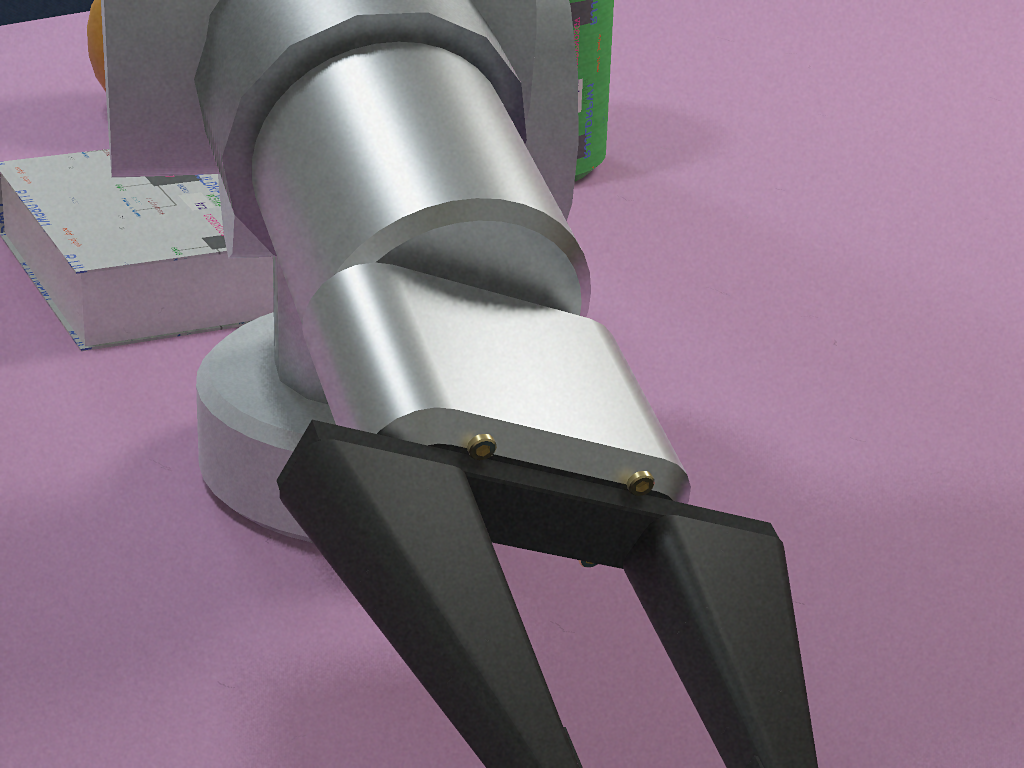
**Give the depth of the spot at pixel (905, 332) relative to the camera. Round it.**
31 in

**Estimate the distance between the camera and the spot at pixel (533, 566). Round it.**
24 in

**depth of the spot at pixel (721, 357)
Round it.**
30 in

